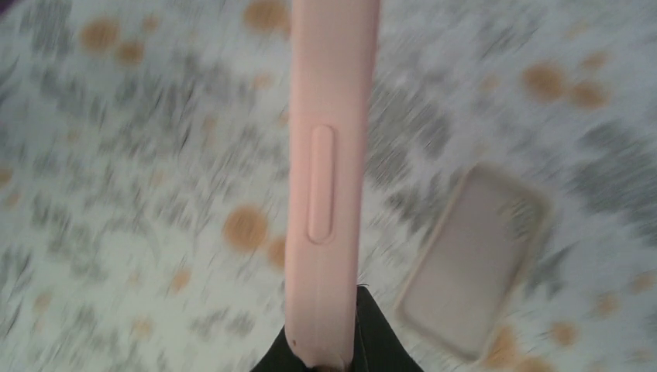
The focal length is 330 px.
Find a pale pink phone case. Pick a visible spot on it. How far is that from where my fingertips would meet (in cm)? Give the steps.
Where the fingertips would meet: at (336, 307), depth ≈ 9.5 cm
Pale pink phone case: at (334, 23), depth ≈ 4.5 cm
Ahead = object depth - fingertip depth = 4.5 - 9.5 = -5.0 cm
Right of the fingertips ≈ -0.1 cm
Down from the fingertips ≈ -5.6 cm
Distance = √(ahead² + right² + down²) = √((-5.0)² + (-0.1)² + (-5.6)²) = 7.5 cm
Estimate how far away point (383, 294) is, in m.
0.267
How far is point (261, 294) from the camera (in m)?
0.271
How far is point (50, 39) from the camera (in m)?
0.340
